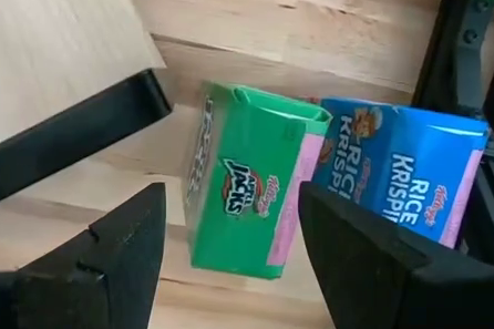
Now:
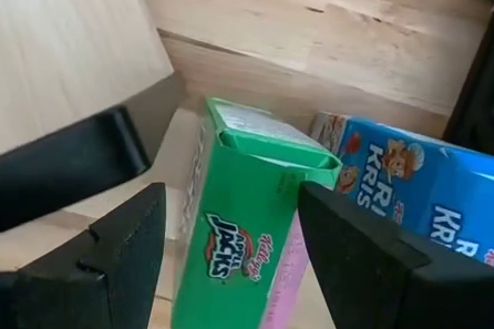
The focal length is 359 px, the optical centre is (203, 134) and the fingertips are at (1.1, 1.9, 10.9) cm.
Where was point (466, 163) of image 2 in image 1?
[414, 116]
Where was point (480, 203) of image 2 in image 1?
[427, 148]
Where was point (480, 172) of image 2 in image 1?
[424, 123]
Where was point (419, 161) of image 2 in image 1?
[379, 120]
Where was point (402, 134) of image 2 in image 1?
[365, 102]
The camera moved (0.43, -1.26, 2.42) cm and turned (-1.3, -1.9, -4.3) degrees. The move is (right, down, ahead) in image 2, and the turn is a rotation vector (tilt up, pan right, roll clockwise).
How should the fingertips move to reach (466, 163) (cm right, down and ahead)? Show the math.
Same point in image 1: (414, 116)
Lens distortion: small
With the camera's turn undone = (414, 116) rotated by (1.3, 1.9, 4.3) degrees = (432, 124)
Disparity in y = 124 - 163 = -39 px
Pixels from centre = 124 - 134 = -10 px
Depth = (focal length × move down - pixels from centre × move ahead) / disparity = (359 × (-1.26) - (-10) × 2.42) / (-39) = (-452.34 - (-24.2)) / (-39) = -428.14 / (-39) = 11.0 cm
Right of the camera = (x - centre x) × depth / focal length = (466 - 203) × 11.0 / 359 = 8.1 cm
Down from the camera = (y - centre y) × depth / focal length = (163 - 134) × 11.0 / 359 = 0.9 cm
From the fingertips = (right, down, depth) - fingertips = (8.1, 0.9, 11.0) - (1.1, 1.9, 10.9) = (7.0, -1.0, 0.1) cm
Between the fingers? no
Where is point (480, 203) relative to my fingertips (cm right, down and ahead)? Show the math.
Same point in image 1: (427, 148)
Lens distortion: small
With the camera's turn undone = (427, 148) rotated by (1.3, 1.9, 4.3) degrees = (442, 158)
Disparity in y = 158 - 203 = -45 px
Pixels from centre = 158 - 134 = 24 px
Depth = (focal length × move down - pixels from centre × move ahead) / disparity = (359 × (-1.26) - 24 × 2.42) / (-45) = (-452.34 - 58.08) / (-45) = -510.42 / (-45) = 11.3 cm
Right of the camera = (x - centre x) × depth / focal length = (480 - 203) × 11.3 / 359 = 8.7 cm
Down from the camera = (y - centre y) × depth / focal length = (203 - 134) × 11.3 / 359 = 2.2 cm
From the fingertips = (right, down, depth) - fingertips = (8.7, 2.2, 11.3) - (1.1, 1.9, 10.9) = (7.6, 0.3, 0.4) cm
Between the fingers? no
